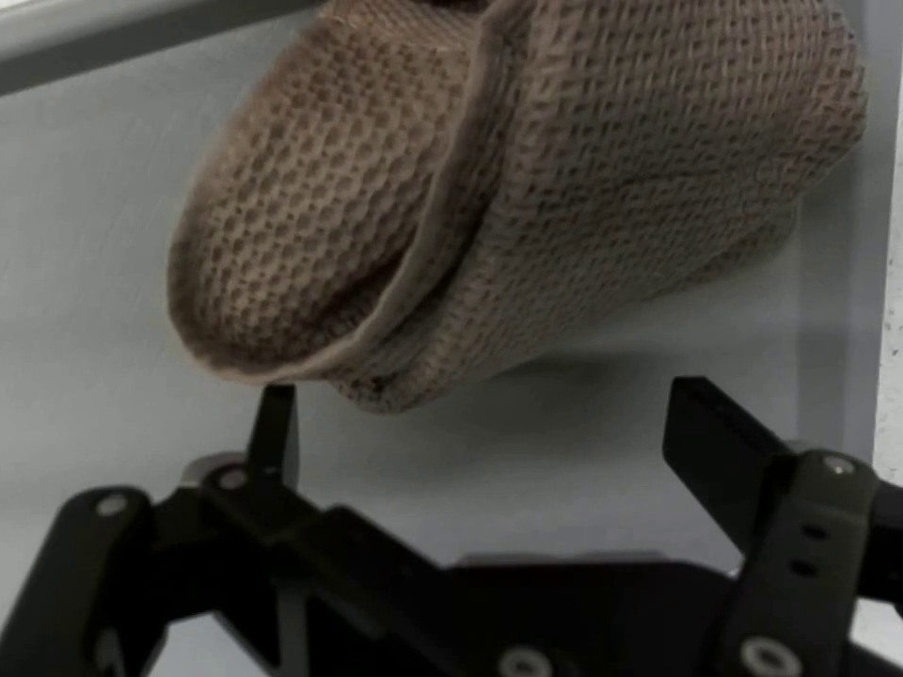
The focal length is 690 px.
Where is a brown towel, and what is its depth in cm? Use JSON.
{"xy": [499, 165], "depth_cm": 14.2}
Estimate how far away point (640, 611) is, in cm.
8.5
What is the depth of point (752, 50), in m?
0.15
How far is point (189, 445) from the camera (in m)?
0.26
